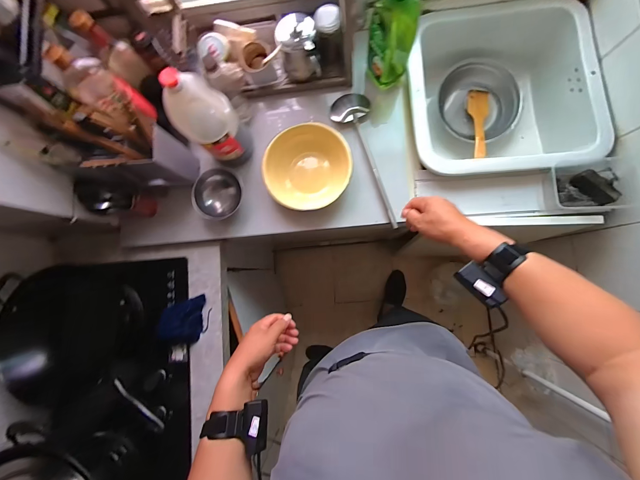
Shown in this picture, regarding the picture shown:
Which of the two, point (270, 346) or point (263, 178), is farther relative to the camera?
point (263, 178)

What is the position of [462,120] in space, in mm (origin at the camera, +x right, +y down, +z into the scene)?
(436, -366, 869)

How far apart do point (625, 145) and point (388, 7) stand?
643 mm

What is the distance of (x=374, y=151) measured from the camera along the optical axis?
34.23 inches

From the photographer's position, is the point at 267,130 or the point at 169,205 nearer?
the point at 169,205

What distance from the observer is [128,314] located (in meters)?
0.782

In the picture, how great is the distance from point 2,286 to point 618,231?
4.937ft

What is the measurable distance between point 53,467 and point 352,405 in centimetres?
75.9

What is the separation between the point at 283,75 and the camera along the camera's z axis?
0.789 meters

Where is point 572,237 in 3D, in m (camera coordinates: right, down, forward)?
(0.750, -0.007, 0.842)

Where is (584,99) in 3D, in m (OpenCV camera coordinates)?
(0.666, -0.354, 0.713)

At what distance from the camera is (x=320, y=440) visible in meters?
0.290

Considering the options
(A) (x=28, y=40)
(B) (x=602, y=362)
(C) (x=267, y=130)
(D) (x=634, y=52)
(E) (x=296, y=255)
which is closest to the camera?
(B) (x=602, y=362)

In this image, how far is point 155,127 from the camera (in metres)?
0.617

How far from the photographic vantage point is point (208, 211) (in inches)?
27.59

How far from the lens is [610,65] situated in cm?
68.5

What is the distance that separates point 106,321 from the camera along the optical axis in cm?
74.1

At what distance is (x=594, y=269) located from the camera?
2.577 feet

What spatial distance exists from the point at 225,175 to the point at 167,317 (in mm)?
408

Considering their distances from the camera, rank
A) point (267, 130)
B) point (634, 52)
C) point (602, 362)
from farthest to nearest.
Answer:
point (267, 130) → point (634, 52) → point (602, 362)

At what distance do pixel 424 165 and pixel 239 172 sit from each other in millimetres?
488

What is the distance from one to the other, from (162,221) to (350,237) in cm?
91.5
